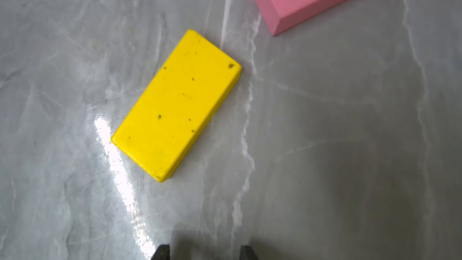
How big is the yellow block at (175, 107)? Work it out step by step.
True span ~ 6.0 cm
Opposite edges: (136, 162), (217, 48)
Span in pixels = sqrt((217 - 136)**2 + (162 - 48)**2) = 140 px
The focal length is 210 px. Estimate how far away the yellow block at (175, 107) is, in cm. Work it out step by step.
Depth = focal length * true span / span in pixels = 210 * 6.0 / 140 = 9.0 cm
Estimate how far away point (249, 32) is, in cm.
11.1
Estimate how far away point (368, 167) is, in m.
0.101
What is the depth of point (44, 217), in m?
0.109
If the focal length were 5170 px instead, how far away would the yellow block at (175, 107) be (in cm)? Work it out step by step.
Depth = focal length * true span / span in pixels = 5170 * 6.0 / 140 = 221.6 cm
